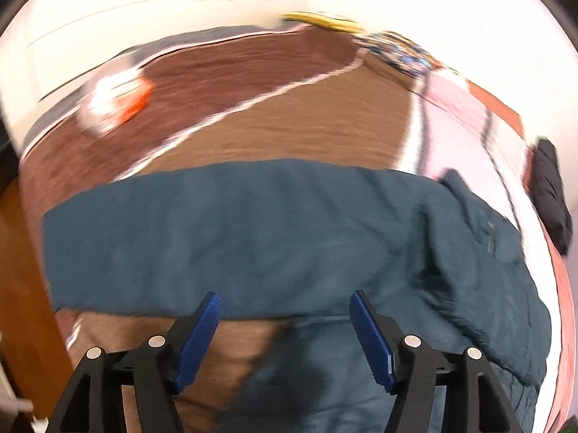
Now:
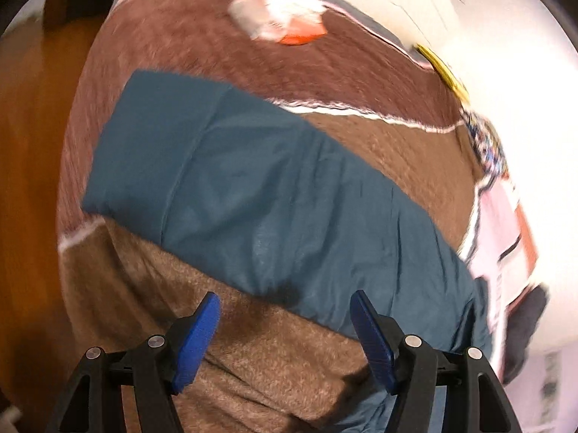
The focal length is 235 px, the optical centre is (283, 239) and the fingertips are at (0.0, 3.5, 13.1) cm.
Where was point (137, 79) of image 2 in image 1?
[46, 219]
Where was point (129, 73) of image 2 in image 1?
[42, 217]
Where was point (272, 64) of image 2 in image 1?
[116, 148]
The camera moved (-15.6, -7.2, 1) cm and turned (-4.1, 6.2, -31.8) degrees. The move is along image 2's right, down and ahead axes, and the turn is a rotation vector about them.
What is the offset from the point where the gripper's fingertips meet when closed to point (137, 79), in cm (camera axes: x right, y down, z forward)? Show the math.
Same point in image 1: (46, 219)
Lens distortion: too large to triangulate
Depth by eye: about 13.9 cm
Right of the camera: about -12.8 cm
Down from the camera: about -14.0 cm
Offset = (right, down, depth) - fingertips = (-12.8, -14.0, 13.9) - (0.0, 3.5, 13.1) = (-12.8, -17.5, 0.8) cm
Is that point where the fingertips would close? no
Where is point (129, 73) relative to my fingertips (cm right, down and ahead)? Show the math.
Same point in image 1: (42, 217)
Lens distortion: too large to triangulate
Depth by eye: about 14.4 cm
Right of the camera: about -14.8 cm
Down from the camera: about -15.9 cm
Offset = (right, down, depth) - fingertips = (-14.8, -15.9, 14.4) - (0.0, 3.5, 13.1) = (-14.8, -19.4, 1.3) cm
Is that point where the fingertips would close? no
